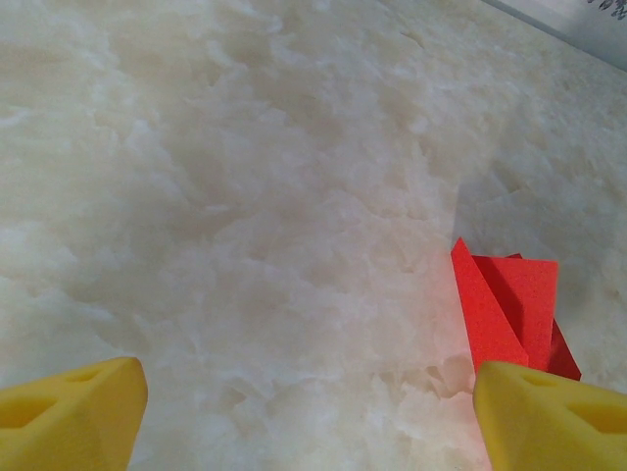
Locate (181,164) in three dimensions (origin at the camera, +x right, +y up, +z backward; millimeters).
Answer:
(-77, 46, -237)

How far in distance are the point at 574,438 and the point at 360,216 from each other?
0.22 meters

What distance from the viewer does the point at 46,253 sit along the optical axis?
0.632ft

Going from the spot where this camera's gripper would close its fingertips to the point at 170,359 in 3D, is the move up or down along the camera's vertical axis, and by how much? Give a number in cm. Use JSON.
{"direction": "down", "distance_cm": 2.8}

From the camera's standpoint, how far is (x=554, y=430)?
0.217 feet

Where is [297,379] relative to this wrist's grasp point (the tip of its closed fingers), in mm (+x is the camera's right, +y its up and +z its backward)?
(-6, -46, -126)

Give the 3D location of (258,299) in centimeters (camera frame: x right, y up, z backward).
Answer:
(-2.9, -3.6, -22.6)

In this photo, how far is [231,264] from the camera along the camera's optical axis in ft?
0.75

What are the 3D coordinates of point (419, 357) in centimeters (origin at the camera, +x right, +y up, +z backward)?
(7.5, -7.9, -25.4)

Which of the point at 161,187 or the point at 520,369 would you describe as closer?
the point at 520,369

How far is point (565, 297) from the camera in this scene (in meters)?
0.33

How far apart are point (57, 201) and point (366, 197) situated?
0.638 feet

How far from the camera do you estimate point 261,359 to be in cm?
21.5

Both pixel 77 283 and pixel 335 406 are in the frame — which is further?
pixel 335 406

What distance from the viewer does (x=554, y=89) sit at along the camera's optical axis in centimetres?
44.8

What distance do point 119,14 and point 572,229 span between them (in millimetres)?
423

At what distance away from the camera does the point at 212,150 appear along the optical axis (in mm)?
248

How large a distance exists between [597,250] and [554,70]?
0.776ft

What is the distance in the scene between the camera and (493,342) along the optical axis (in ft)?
0.82

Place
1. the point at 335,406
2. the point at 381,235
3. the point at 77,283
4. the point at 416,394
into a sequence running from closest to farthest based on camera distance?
the point at 77,283 → the point at 335,406 → the point at 416,394 → the point at 381,235

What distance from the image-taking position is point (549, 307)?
0.23m

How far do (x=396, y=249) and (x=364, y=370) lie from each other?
0.290 feet

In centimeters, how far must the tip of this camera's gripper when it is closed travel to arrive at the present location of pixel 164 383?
12.9

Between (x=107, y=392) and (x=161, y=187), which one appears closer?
(x=107, y=392)

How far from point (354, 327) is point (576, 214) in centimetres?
28.6

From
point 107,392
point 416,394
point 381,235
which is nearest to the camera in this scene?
point 107,392

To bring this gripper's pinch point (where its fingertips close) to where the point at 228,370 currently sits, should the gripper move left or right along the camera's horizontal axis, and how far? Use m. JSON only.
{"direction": "left", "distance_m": 0.043}
